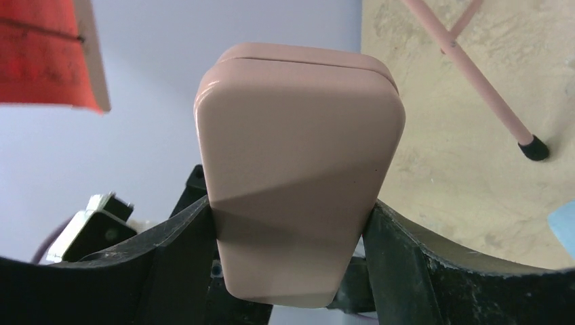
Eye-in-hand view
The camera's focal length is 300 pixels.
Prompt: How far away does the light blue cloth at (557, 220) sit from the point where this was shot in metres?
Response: approximately 0.293 meters

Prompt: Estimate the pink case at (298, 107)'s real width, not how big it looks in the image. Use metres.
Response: approximately 0.065 meters

